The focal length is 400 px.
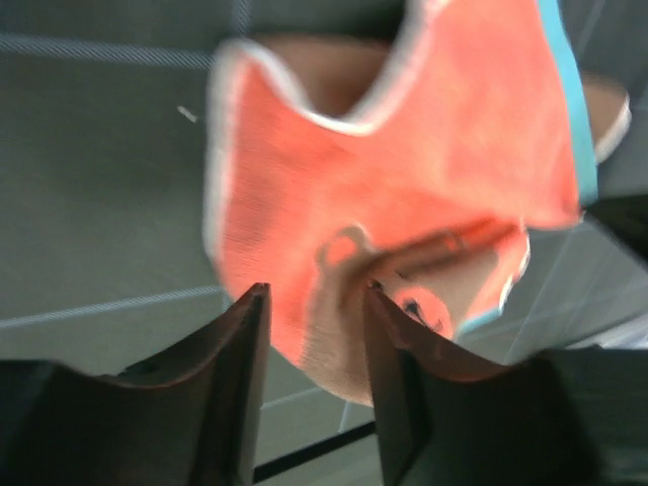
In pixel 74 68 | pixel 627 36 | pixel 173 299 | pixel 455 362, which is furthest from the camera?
pixel 627 36

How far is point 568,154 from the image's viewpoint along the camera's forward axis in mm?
260

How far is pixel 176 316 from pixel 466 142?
17.5 cm

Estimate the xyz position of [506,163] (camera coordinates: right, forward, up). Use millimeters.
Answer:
(105, 229, 47)

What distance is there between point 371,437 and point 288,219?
10.65 inches

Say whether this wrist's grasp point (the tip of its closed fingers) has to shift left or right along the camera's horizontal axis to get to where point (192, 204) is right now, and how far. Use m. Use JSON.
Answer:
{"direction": "left", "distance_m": 0.055}

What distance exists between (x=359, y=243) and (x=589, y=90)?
0.19 meters

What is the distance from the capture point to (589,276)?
1.390 ft

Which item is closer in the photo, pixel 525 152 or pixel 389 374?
pixel 389 374

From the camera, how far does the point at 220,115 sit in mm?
162

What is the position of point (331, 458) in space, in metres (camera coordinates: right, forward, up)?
(0.006, 0.355, -0.191)

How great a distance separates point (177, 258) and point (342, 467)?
0.29 meters

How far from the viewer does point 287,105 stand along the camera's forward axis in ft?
0.55

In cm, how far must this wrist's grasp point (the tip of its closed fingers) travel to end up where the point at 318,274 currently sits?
6.6

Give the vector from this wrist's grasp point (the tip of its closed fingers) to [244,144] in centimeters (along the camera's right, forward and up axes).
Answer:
(-3.1, 2.1, 6.2)

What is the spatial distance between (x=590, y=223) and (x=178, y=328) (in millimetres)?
364

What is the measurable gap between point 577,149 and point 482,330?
18.0 centimetres

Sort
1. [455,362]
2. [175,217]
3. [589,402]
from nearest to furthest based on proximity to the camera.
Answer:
[589,402]
[455,362]
[175,217]

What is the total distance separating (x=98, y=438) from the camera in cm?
4.2

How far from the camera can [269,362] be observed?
25.4cm

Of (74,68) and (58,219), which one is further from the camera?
(58,219)

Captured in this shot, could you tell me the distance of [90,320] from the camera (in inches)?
7.15

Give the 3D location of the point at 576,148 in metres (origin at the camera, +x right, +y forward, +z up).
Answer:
(0.168, 0.263, 0.065)

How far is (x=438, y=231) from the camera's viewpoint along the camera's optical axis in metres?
0.24

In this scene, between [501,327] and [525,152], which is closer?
[525,152]

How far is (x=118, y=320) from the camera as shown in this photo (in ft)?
0.62

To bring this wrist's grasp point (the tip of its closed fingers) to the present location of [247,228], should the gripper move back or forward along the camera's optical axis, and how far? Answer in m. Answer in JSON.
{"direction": "forward", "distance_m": 0.038}
